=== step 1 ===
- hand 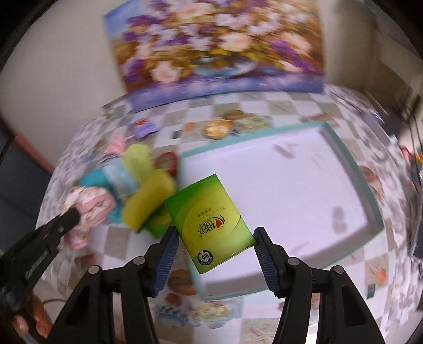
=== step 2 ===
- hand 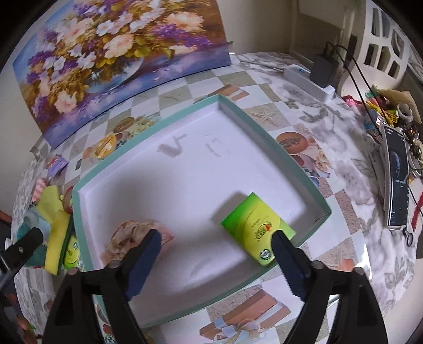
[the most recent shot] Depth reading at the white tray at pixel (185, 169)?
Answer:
0.210m
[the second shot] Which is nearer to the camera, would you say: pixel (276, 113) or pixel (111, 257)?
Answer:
Pixel (111, 257)
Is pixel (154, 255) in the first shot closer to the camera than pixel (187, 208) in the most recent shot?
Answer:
Yes
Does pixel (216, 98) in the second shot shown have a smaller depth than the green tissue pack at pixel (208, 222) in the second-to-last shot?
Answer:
No
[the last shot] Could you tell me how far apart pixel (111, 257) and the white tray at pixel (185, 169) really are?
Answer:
0.147m
